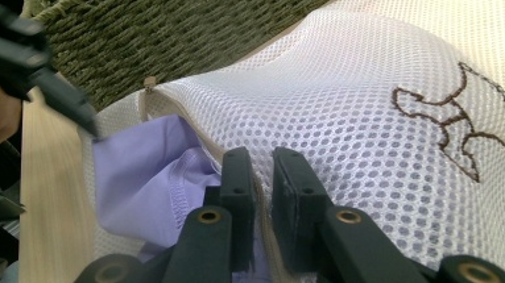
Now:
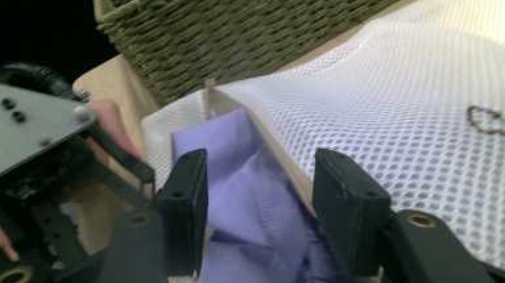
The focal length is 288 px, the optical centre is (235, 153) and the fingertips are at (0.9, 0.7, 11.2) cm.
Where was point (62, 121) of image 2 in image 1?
out of view
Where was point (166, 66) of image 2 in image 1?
[104, 72]
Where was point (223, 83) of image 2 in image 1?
[163, 82]
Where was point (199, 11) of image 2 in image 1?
[132, 12]
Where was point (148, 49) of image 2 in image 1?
[80, 55]
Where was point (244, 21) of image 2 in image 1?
[182, 21]
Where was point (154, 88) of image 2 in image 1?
[94, 96]
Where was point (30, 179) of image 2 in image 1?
out of view
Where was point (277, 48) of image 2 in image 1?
[221, 46]
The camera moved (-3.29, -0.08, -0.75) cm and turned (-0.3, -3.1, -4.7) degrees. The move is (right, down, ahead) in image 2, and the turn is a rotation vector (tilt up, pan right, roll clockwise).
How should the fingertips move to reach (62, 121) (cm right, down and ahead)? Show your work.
In image 1: out of view, so can't triangulate
Depth by eye ≈ 12.2 cm
Right of the camera = (x - centre x) * depth / focal length = (62 - 235) * 12.2 / 288 = -7.3 cm
Down from the camera = (y - centre y) * depth / focal length = (121 - 153) * 12.2 / 288 = -1.4 cm
Offset = (right, down, depth) - fingertips = (-7.3, -1.4, 12.2) - (0.9, 0.7, 11.2) = (-8.2, -2.1, 1.0) cm
Between the fingers? no
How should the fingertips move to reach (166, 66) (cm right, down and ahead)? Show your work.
In image 1: (104, 72)
Lens distortion: small
Corrected for the turn = (104, 72) rotated by (0.3, 3.1, 4.7) degrees = (129, 63)
Parallax in x = 129 - 166 = -37 px
Pixels from centre = 129 - 235 = -106 px
Depth = (focal length * move right - pixels from centre * move ahead) / parallax = (288 * (-3.29) - (-106) * (-0.75)) / (-37) = (-947.52 - 79.5) / (-37) = -1027.02 / (-37) = 27.8 cm
Right of the camera = (x - centre x) * depth / focal length = (166 - 235) * 27.8 / 288 = -6.7 cm
Down from the camera = (y - centre y) * depth / focal length = (66 - 153) * 27.8 / 288 = -8.4 cm
Offset = (right, down, depth) - fingertips = (-6.7, -8.4, 27.8) - (0.9, 0.7, 11.2) = (-7.6, -9.1, 16.6) cm
Between the fingers? no
